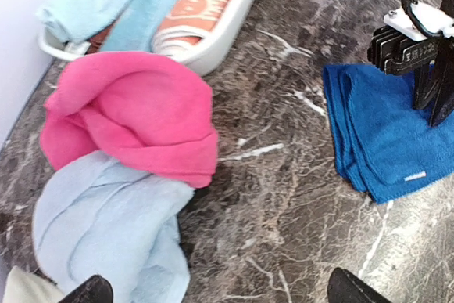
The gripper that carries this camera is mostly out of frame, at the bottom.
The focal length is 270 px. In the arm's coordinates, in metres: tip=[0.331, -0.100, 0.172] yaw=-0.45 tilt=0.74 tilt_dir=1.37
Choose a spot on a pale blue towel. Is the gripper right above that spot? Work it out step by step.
Pale blue towel: pixel (131, 34)
Where the gripper would land: (257, 252)
Error right in the image: about -0.122 m
Error up in the image: about 0.233 m
Image right, in the arm's axes = (cos(yaw), sin(yaw)) = (cos(-0.45), sin(-0.45)) = (0.900, -0.435)
Image up, in the arm's axes = (-sin(yaw), cos(yaw)) = (0.435, 0.900)
Move = error right * image right + error up * image up = -0.122 * (0.900, -0.435) + 0.233 * (0.435, 0.900) = (-0.008, 0.263) m
New position = tip + move = (0.331, -0.100) + (-0.008, 0.263) = (0.323, 0.163) m
Length of the move = sqrt((-0.008)^2 + 0.263^2) = 0.263 m
Lined up (within 0.02 m)? 0.263 >= 0.02, so no
